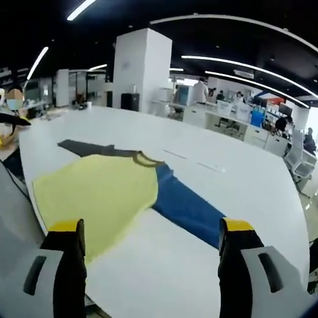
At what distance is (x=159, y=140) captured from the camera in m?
0.76

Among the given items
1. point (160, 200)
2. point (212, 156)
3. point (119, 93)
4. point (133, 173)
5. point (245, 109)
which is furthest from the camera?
point (119, 93)

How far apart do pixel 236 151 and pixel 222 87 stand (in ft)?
19.46

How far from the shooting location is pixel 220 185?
45.3cm

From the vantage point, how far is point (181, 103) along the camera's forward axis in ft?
8.10

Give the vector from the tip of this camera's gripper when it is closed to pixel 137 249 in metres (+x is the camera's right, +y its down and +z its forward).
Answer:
(-0.045, 0.125, 0.109)

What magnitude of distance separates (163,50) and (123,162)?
3.45 metres

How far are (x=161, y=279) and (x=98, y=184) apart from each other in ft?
1.03

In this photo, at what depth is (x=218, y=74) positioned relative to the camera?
4.99 meters

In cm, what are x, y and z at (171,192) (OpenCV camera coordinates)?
(3.6, 9.7, 39.8)

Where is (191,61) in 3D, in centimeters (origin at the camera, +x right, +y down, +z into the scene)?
(144.7, -410.9, 480.7)

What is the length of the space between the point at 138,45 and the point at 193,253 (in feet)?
11.39

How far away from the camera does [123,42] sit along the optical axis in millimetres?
2468

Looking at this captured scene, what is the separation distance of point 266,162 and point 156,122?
0.85 m

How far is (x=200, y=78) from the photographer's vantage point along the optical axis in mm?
5543

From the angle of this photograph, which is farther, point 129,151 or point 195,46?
point 195,46

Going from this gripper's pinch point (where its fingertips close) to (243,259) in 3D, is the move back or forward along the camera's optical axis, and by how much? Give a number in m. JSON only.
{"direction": "back", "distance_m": 0.078}

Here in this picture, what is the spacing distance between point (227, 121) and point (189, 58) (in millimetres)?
2933

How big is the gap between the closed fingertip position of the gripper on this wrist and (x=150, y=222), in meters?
0.20

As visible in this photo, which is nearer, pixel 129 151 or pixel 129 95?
pixel 129 151

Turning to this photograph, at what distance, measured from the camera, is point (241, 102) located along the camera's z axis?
1962 mm

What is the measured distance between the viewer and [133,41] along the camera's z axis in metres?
2.35

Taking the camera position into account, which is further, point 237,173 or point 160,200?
point 237,173

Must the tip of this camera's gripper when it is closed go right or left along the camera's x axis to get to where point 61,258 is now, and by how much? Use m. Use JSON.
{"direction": "left", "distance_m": 0.057}

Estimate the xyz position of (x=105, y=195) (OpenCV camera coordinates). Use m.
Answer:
(-0.145, 0.101, 0.355)

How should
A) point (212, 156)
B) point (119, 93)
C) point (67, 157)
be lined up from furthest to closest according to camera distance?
point (119, 93) > point (212, 156) > point (67, 157)

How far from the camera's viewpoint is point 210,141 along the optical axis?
0.84 metres
